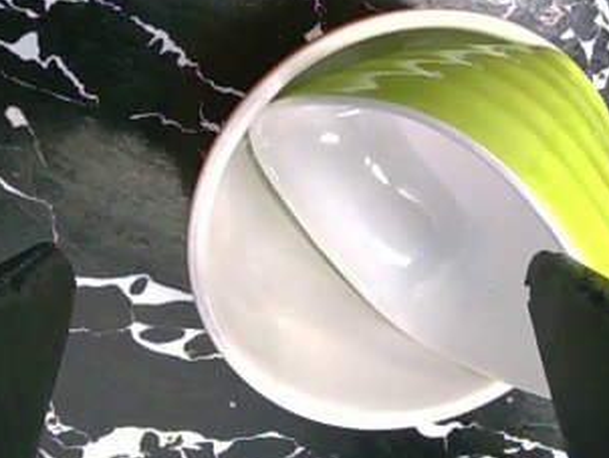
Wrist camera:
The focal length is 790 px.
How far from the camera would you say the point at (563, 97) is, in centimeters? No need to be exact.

16

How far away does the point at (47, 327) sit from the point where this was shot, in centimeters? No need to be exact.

13

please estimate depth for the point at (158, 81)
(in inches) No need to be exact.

9

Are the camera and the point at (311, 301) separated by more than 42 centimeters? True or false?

false

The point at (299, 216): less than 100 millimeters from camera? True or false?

false

